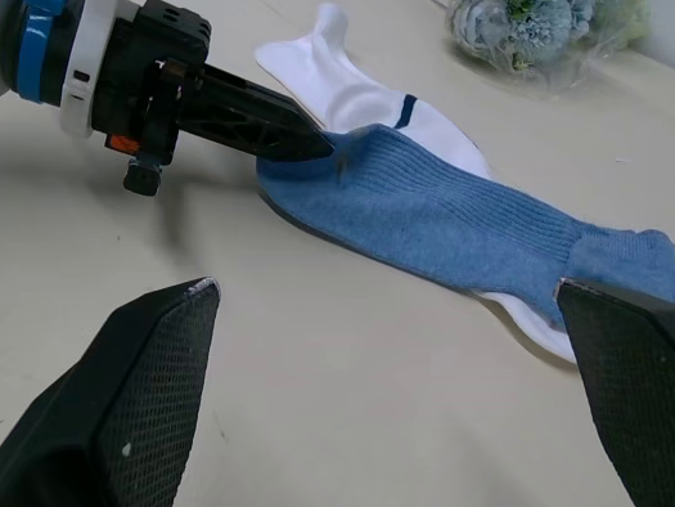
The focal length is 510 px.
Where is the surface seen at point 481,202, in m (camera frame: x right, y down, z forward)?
(0.074, -0.026, 0.257)

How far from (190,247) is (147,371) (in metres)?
0.16

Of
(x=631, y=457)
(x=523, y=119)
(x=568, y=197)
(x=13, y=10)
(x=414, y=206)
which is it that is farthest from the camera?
(x=523, y=119)

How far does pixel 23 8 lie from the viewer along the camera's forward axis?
7.25 inches

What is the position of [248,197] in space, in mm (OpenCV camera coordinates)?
(-44, -28, 251)

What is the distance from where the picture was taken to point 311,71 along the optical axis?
0.36 m

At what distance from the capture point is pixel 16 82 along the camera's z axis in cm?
19.8

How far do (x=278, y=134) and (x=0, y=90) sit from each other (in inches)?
4.45

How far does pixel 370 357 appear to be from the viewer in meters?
0.19

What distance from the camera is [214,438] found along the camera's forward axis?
15.9 cm

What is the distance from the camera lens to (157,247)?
216mm

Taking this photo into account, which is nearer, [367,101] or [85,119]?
[85,119]

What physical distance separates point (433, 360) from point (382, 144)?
0.12m

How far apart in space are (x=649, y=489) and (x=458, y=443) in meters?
0.10

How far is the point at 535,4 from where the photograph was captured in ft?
1.29

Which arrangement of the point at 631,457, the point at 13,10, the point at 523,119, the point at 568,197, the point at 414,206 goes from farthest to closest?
the point at 523,119, the point at 568,197, the point at 414,206, the point at 13,10, the point at 631,457

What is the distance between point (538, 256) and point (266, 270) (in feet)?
0.43

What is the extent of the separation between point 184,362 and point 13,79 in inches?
6.99

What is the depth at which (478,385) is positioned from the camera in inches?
7.52

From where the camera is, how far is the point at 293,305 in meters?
0.21

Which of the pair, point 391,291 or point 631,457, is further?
point 391,291

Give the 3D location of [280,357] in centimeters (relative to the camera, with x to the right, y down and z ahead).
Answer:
(-2.1, 3.8, 18.6)
